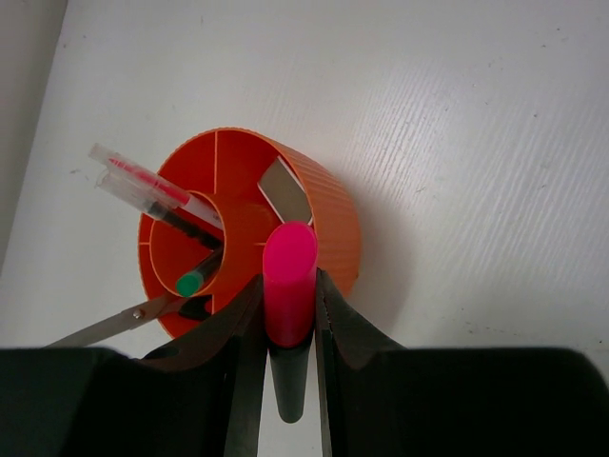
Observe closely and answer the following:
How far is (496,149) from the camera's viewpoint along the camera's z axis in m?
0.251

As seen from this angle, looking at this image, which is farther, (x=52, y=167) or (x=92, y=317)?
(x=52, y=167)

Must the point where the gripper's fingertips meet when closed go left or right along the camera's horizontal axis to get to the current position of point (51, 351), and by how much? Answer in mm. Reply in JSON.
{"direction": "left", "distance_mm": 18}

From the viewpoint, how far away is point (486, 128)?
0.833 ft

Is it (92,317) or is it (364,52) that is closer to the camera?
(364,52)

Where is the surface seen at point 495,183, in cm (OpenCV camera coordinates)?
(12.6, -3.2, 25.0)

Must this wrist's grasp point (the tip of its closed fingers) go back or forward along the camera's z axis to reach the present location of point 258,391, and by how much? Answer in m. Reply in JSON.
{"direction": "back", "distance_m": 0.028}

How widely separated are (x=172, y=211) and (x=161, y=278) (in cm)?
4.1

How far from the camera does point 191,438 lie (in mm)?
61

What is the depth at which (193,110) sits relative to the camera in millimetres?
382

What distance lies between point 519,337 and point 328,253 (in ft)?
0.444

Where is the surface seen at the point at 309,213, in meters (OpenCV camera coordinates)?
(0.002, -0.011, 0.243)

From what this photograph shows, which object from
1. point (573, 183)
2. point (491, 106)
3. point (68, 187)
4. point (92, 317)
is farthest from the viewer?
point (68, 187)

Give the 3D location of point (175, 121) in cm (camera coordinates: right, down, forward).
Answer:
(-13.7, -11.5, 39.3)

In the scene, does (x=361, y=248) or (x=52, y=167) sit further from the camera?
(x=52, y=167)

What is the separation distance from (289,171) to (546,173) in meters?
0.165

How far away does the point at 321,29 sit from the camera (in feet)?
1.042

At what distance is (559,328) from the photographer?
229 mm

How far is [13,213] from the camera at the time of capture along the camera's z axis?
21.60 inches

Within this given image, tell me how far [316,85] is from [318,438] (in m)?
0.290

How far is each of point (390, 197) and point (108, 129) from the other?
35.7cm

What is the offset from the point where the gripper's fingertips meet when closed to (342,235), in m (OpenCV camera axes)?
(0.028, -0.016, 0.097)

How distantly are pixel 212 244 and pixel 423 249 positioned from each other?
0.483 feet

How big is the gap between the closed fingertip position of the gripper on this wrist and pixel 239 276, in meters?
0.074

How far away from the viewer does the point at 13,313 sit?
1.734 feet

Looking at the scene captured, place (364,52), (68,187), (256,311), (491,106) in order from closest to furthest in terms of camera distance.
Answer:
(256,311)
(491,106)
(364,52)
(68,187)

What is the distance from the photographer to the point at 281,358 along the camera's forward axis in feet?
0.435
